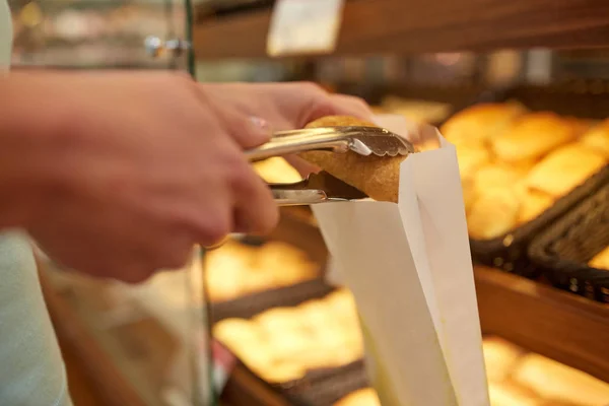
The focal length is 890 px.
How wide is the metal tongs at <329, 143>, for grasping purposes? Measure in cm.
Roughly 4.8 centimetres
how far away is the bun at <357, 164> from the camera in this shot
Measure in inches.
Roughly 24.1 inches
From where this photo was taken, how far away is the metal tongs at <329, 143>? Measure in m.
Roughly 0.562 metres
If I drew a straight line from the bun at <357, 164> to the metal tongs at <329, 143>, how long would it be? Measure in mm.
Roughly 55 millimetres
